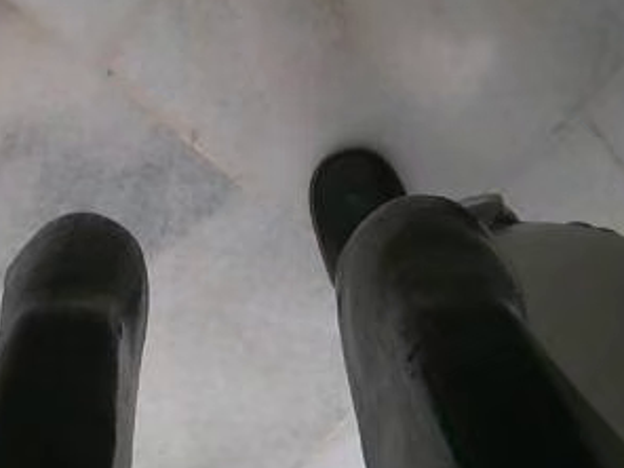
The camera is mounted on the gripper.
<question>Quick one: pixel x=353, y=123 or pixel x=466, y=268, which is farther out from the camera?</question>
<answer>pixel x=353, y=123</answer>
